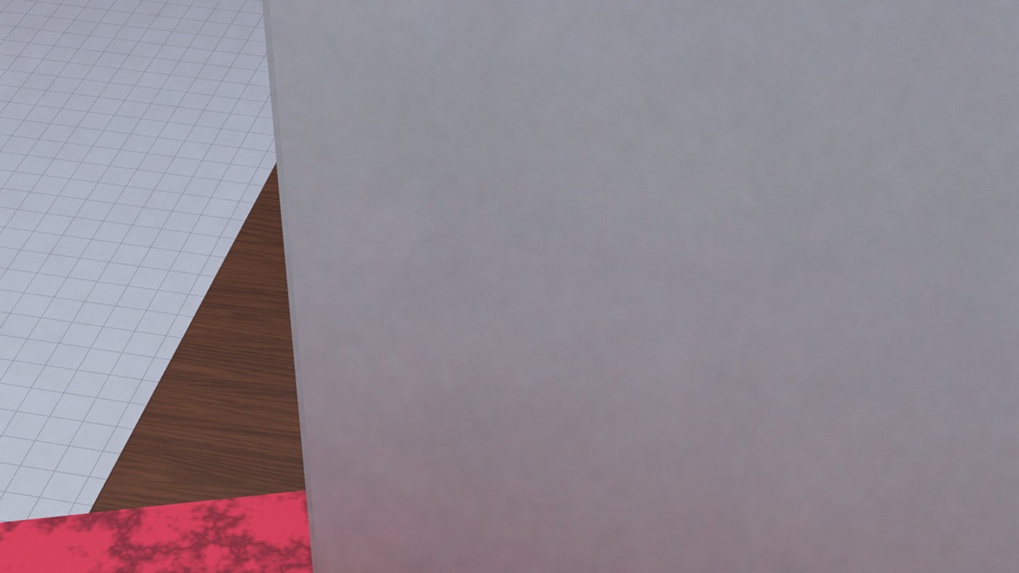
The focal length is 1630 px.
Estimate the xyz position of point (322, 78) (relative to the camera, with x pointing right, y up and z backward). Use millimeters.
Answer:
(-66, 74, -580)

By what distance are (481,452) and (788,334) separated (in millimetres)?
144

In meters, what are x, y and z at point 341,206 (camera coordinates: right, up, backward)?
(-0.063, 0.030, -0.615)

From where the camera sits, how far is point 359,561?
2.435ft

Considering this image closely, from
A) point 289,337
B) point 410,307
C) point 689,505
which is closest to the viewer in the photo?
point 410,307

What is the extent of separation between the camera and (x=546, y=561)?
0.723 m

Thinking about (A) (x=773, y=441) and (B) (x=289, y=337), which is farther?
(B) (x=289, y=337)

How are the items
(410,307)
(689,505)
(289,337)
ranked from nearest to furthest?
(410,307)
(689,505)
(289,337)

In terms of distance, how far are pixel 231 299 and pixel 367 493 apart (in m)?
0.289

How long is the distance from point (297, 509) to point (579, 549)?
18.8cm

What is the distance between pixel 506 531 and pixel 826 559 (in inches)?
5.43

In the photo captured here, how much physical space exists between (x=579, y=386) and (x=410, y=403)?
73 mm

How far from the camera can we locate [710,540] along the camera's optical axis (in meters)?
0.699

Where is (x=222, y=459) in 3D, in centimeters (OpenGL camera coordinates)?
(-15.3, -9.2, -86.8)

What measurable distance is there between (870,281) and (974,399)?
7.1cm

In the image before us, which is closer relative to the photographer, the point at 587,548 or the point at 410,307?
the point at 410,307

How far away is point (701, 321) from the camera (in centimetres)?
62.4

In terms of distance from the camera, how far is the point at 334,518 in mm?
727

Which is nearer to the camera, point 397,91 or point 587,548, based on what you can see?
point 397,91

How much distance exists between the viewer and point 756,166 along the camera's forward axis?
0.576m

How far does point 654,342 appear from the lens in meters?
0.634

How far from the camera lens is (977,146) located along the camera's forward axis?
55.7 centimetres

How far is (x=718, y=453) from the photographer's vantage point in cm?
66.6
